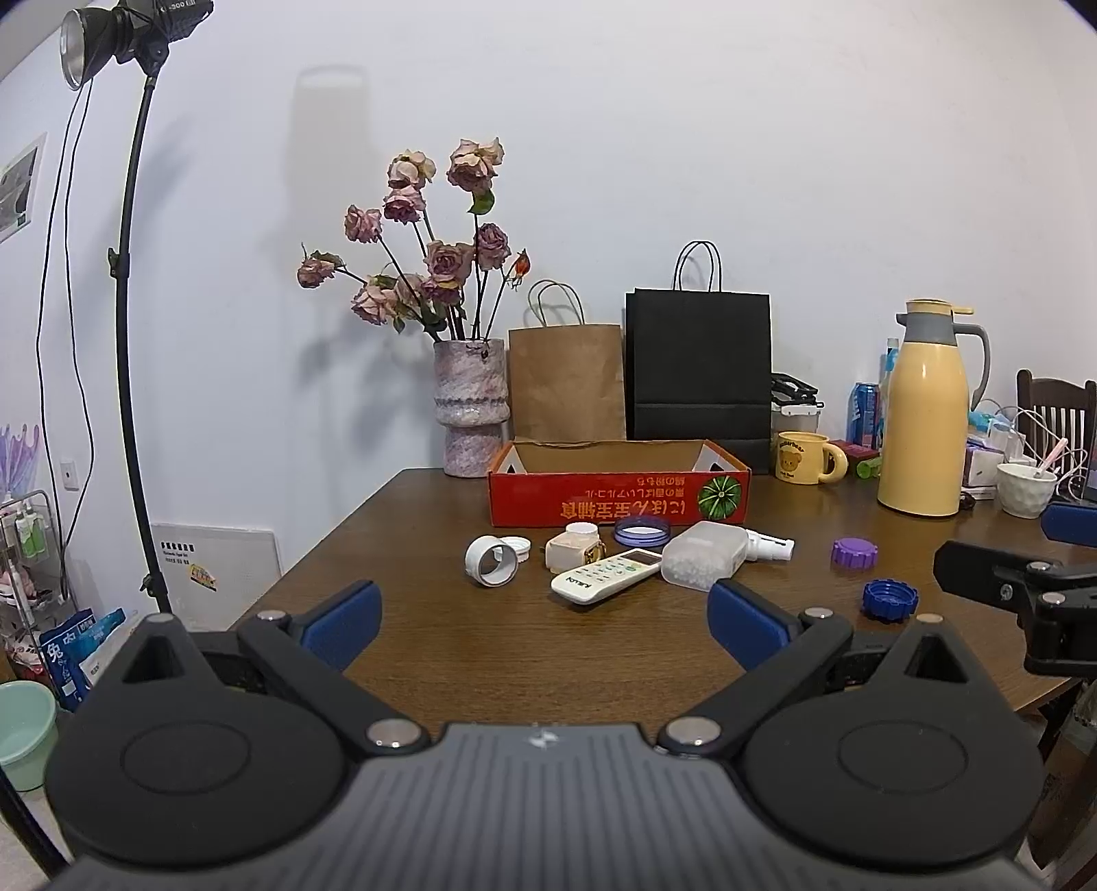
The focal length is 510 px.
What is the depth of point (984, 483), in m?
0.625
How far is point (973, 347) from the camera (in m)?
0.924
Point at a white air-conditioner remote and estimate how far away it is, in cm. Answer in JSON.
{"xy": [600, 580], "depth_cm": 43.2}
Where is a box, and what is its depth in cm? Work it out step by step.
Pixel: (683, 480)
Opposite edges: (489, 484), (749, 482)
Size in the image = √((749 − 489)² + (484 − 482)²) = 260 px
Physical size ≈ 32.6 cm
Distance from the camera = focal length × physical size / size in the image = 510 × 32.6 / 260 = 63.9 cm
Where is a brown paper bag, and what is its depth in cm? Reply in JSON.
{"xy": [565, 369], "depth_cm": 90.3}
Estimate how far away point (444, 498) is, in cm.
76.5
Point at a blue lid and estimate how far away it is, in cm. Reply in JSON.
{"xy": [889, 598], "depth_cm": 35.7}
